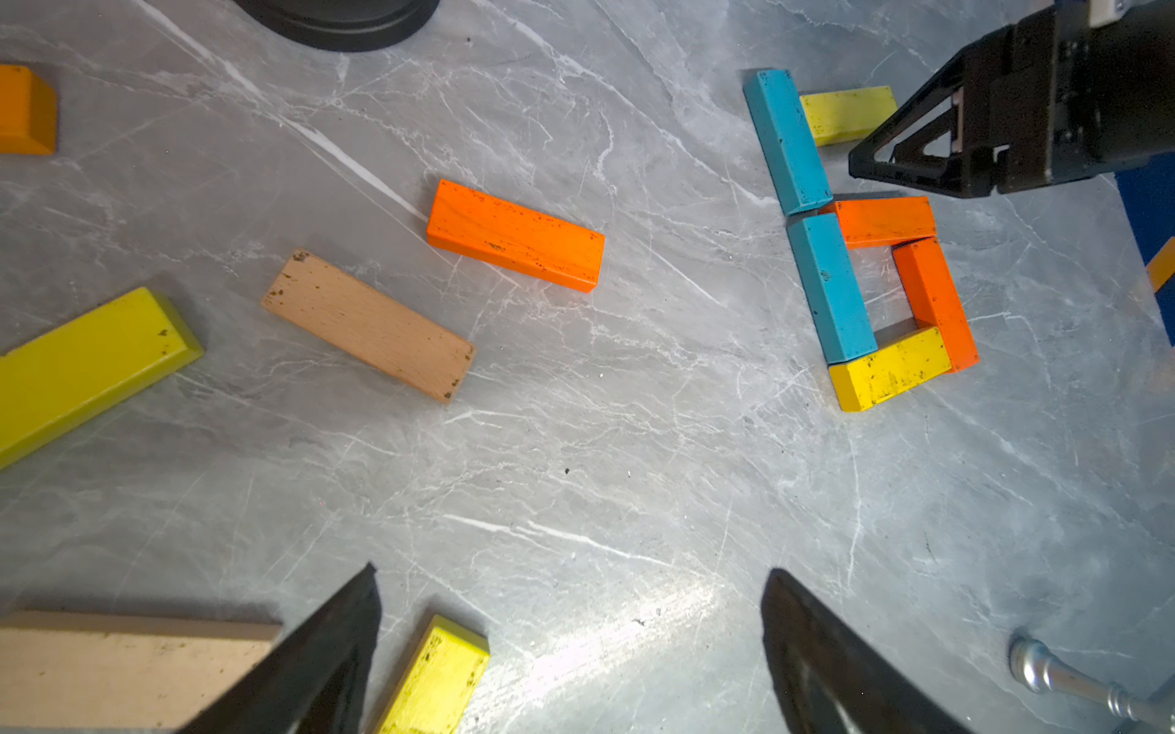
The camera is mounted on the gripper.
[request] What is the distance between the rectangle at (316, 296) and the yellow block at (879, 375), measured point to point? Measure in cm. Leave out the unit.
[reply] 31.9
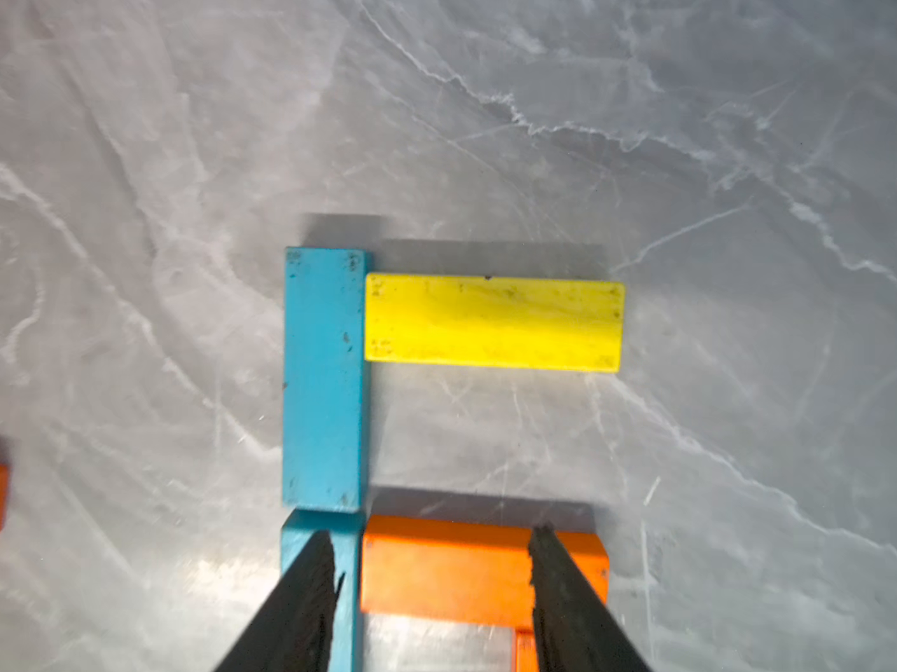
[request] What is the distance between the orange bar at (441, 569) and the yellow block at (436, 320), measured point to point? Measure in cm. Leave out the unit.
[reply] 8.6
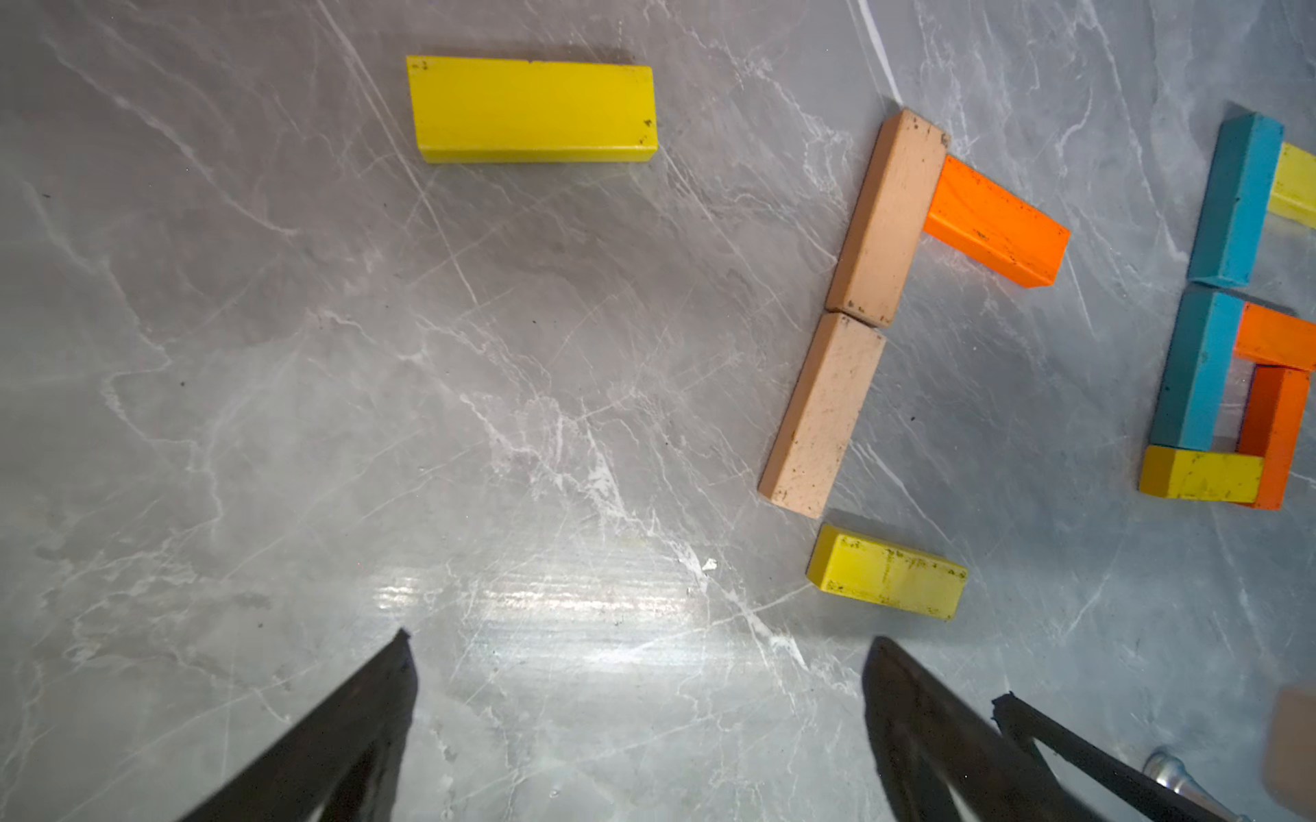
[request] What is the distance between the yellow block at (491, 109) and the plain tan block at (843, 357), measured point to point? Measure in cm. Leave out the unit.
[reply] 17.6
